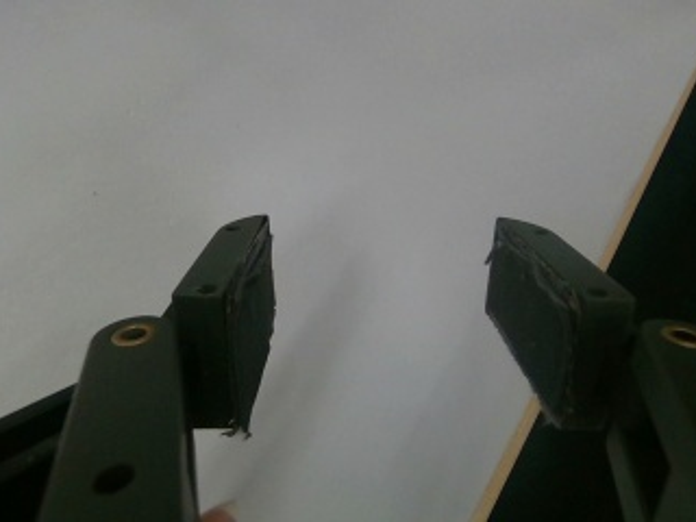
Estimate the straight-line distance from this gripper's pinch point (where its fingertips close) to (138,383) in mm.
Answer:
59

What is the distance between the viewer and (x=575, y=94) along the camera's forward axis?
21.3cm

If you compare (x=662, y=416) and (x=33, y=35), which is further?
(x=33, y=35)

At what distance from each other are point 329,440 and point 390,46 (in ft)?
0.526

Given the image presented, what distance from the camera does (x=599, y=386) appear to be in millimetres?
78

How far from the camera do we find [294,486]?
0.142m

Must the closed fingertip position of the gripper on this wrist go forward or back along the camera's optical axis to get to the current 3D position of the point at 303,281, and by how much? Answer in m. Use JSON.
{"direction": "forward", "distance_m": 0.055}

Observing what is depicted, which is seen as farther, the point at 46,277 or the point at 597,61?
the point at 597,61

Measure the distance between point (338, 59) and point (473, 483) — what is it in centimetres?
16.8

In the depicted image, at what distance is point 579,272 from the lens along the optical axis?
84 mm

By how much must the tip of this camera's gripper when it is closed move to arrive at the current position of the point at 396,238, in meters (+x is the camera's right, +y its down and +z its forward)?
(0.012, -0.004, 0.067)

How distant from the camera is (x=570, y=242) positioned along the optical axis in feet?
0.615

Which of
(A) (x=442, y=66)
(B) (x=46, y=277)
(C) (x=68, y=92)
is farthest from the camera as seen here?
(A) (x=442, y=66)

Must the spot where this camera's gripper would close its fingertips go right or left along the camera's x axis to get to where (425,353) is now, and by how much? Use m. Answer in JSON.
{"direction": "right", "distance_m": 0.021}

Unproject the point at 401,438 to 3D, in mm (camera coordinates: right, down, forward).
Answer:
(17, 57, 152)

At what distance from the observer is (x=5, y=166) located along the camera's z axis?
0.158 metres

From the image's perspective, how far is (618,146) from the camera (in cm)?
20.7

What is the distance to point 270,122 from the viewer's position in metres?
0.181

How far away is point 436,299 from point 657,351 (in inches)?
4.03

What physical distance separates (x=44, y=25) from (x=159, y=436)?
0.615 ft

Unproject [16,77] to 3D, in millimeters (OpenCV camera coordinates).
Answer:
(-119, -66, 169)

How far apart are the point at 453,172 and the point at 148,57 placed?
0.413 ft

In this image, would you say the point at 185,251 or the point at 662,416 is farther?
the point at 185,251

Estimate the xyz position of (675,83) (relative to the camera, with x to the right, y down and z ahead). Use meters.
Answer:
(0.160, -0.086, 0.226)

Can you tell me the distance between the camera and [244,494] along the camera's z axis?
0.139 meters

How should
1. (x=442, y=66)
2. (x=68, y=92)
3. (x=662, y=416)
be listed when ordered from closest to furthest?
(x=662, y=416) < (x=68, y=92) < (x=442, y=66)

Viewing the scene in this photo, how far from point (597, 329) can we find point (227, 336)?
2.40 inches
